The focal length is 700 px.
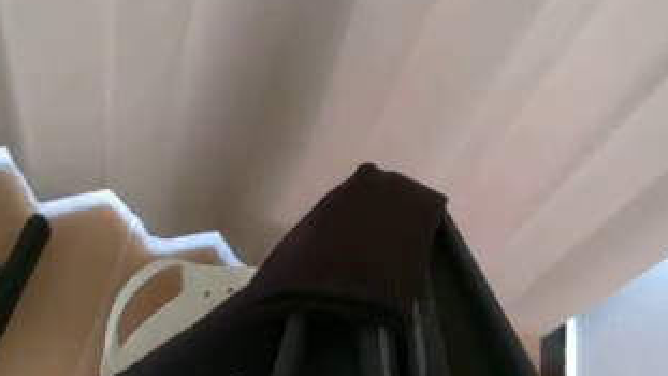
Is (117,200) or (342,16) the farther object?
(117,200)

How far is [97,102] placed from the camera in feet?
3.498

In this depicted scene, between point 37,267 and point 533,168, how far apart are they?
826 mm

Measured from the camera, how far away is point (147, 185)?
3.781 ft

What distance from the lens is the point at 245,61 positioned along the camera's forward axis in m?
0.898

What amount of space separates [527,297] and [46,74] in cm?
88.1

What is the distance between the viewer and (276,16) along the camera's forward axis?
32.97 inches

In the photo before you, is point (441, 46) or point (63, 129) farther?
point (63, 129)

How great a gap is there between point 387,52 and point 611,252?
20.51 inches

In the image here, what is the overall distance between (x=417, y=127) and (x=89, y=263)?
25.22 inches

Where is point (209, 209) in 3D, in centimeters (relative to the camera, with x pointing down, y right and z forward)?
(3.8, -21.6, 121.8)

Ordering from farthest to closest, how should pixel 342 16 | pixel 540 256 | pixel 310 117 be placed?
pixel 540 256 → pixel 310 117 → pixel 342 16

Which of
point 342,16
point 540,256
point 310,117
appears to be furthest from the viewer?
point 540,256

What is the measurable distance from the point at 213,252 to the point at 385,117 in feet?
1.665

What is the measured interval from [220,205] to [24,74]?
0.386 meters

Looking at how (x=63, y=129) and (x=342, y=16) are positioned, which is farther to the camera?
(x=63, y=129)

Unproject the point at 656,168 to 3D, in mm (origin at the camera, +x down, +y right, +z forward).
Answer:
(-25, 426, 927)

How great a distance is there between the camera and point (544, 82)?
83.5cm

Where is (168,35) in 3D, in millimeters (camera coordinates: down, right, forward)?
(-186, -202, 869)

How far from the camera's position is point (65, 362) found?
43.74 inches

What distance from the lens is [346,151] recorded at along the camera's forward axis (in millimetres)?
980

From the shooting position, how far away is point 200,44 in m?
0.855

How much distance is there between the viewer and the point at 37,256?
46.58 inches
